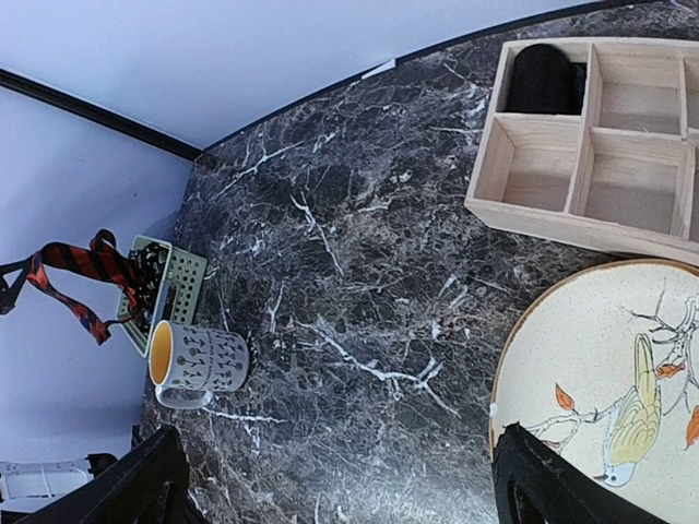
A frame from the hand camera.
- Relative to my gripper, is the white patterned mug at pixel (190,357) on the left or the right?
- The white patterned mug at pixel (190,357)? left.
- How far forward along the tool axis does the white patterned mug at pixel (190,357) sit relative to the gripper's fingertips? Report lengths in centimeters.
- Around 27.0 cm forward.
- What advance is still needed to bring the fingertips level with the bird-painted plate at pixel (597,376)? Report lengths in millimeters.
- Roughly 90 mm ahead of the tips.
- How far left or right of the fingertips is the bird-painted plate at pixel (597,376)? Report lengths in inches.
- About 6.9 in to the right.
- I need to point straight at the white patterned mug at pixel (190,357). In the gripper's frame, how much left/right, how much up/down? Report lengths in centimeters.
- Go 18.4 cm to the left and 20.0 cm down.
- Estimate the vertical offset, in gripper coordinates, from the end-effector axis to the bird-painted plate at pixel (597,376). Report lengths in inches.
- The gripper's vertical error to the bird-painted plate at pixel (597,376), expressed in its own frame, is 2.8 in down.
